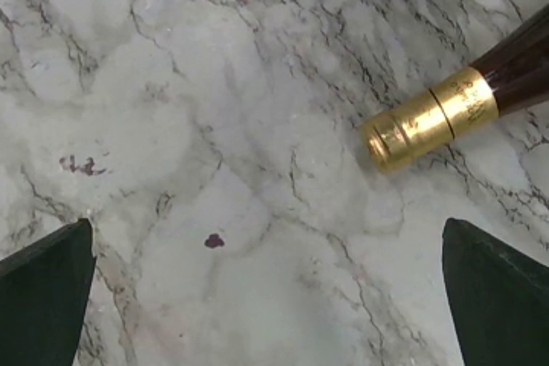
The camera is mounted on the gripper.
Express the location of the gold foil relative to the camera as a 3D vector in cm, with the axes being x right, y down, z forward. 7.9, -2.4, 28.2
